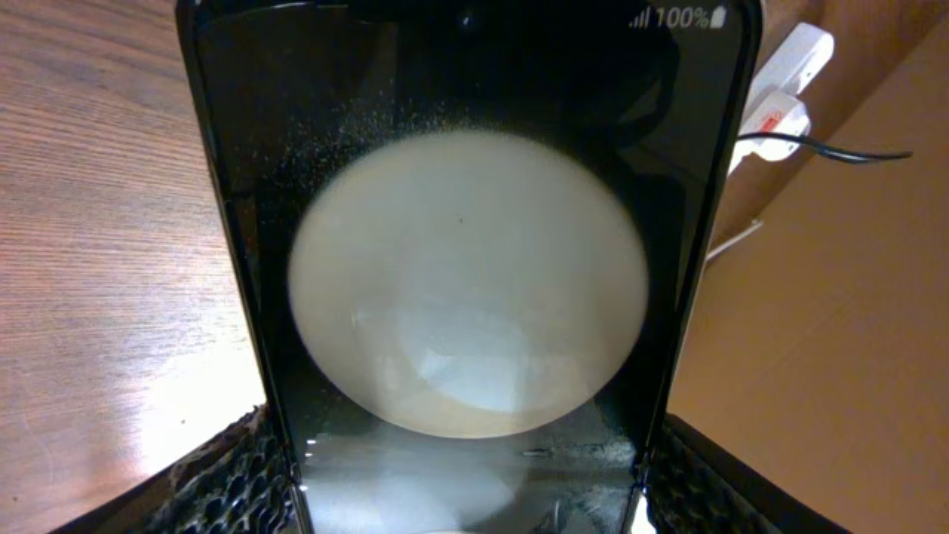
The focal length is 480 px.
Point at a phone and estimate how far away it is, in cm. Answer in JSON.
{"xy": [608, 80], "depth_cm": 6.5}
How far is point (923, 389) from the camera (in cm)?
63.5
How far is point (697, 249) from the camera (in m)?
0.076
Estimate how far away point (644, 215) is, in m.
0.074
